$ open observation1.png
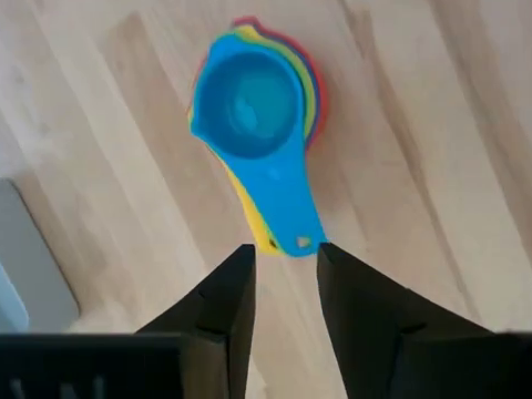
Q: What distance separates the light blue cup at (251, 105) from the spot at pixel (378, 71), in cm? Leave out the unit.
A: 9.2
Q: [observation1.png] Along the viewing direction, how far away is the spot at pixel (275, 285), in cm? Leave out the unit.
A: 30.5
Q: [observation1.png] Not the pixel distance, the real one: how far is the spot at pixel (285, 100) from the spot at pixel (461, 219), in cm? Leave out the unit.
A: 14.8
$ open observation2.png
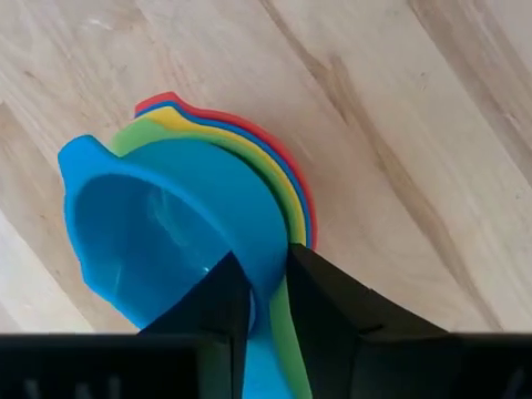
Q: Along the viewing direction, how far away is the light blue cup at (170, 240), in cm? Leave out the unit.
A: 12.7
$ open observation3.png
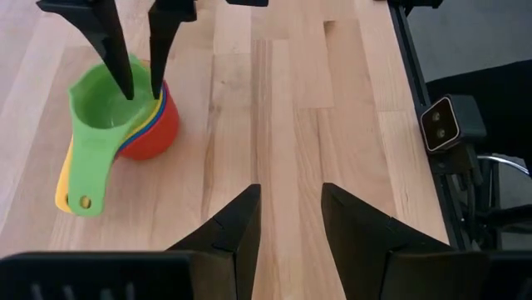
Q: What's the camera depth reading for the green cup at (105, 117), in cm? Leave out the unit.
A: 24.4
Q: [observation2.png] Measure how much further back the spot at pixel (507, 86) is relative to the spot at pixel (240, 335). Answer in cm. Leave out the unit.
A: 8.6
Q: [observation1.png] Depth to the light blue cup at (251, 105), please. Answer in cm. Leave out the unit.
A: 21.6
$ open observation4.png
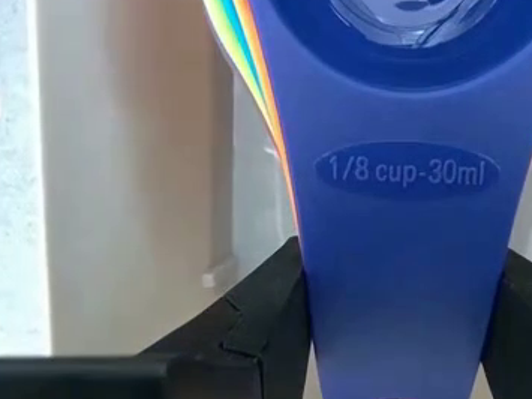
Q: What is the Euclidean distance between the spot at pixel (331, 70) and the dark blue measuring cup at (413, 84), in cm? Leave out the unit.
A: 1.2
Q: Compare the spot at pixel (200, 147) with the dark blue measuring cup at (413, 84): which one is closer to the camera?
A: dark blue measuring cup at (413, 84)
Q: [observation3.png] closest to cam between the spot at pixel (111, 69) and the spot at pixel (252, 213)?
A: spot at pixel (252, 213)
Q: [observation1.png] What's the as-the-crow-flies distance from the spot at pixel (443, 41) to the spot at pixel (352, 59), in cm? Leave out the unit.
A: 5.6
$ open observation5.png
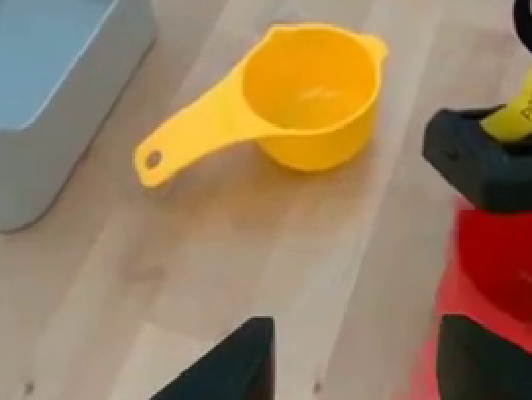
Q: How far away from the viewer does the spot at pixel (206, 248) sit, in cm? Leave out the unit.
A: 35.3
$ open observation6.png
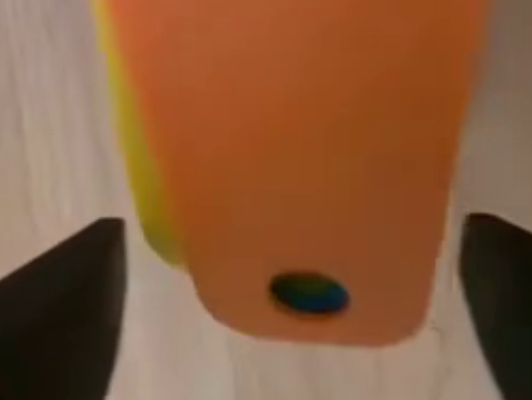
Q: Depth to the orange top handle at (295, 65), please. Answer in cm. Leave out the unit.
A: 6.6
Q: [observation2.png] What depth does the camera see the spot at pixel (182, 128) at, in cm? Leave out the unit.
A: 11.3
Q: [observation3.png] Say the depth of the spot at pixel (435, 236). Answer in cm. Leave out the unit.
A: 25.0
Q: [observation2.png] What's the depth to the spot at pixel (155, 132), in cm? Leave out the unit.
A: 11.3
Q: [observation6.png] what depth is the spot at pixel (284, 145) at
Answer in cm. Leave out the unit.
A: 7.2
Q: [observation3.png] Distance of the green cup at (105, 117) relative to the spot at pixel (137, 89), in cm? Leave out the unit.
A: 3.8
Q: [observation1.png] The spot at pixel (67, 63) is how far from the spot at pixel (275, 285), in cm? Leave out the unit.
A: 27.1
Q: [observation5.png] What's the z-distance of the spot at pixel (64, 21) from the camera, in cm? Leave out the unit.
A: 46.0
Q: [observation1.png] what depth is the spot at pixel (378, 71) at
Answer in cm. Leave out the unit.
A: 24.3
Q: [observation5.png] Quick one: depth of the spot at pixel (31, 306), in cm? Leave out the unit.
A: 34.4
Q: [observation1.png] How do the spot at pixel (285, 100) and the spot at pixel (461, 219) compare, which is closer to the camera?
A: spot at pixel (285, 100)
